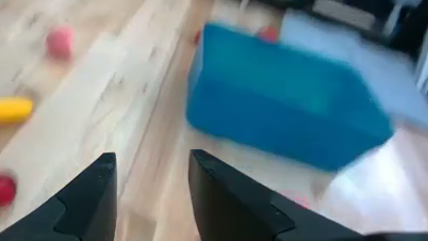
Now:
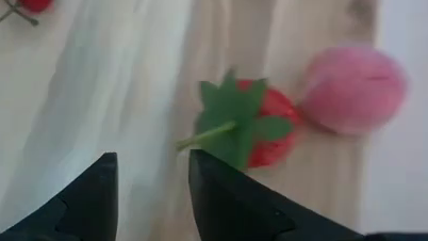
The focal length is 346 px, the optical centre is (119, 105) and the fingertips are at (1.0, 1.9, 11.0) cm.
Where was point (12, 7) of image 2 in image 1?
out of view
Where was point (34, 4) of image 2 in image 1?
[0, 201]
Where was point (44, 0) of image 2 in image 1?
[7, 199]
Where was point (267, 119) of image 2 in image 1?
out of view
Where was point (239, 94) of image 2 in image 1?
out of view
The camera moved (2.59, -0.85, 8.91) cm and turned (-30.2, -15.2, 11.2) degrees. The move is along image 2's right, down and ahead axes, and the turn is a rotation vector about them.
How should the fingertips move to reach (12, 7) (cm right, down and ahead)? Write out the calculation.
In image 1: out of view, so can't triangulate
Estimated depth: about 17.0 cm
Right of the camera = (x - centre x) * depth / focal length = (12 - 119) * 17.0 / 346 = -5.3 cm
Down from the camera = (y - centre y) * depth / focal length = (7 - 105) * 17.0 / 346 = -4.8 cm
Offset = (right, down, depth) - fingertips = (-5.3, -4.8, 17.0) - (1.0, 1.9, 11.0) = (-6.3, -6.7, 6.0) cm
Between the fingers? no
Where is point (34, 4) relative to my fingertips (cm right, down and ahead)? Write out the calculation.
In image 1: (0, 201)
Lens distortion: small
Corrected for the turn = (0, 201) rotated by (30.2, 15.2, -11.2) degrees = (100, 26)
Disparity in x = 100 - 34 = 66 px
Pixels from centre = 100 - 119 = -19 px
Depth = (focal length * move right - pixels from centre * move ahead) / disparity = (346 * 2.59 - (-19) * 8.91) / 66 = (896.14 - (-169.29)) / 66 = 1065.43 / 66 = 16.1 cm
Right of the camera = (x - centre x) * depth / focal length = (34 - 119) * 16.1 / 346 = -4.0 cm
Down from the camera = (y - centre y) * depth / focal length = (4 - 105) * 16.1 / 346 = -4.7 cm
Offset = (right, down, depth) - fingertips = (-4.0, -4.7, 16.1) - (1.0, 1.9, 11.0) = (-5.0, -6.6, 5.1) cm
Between the fingers? no
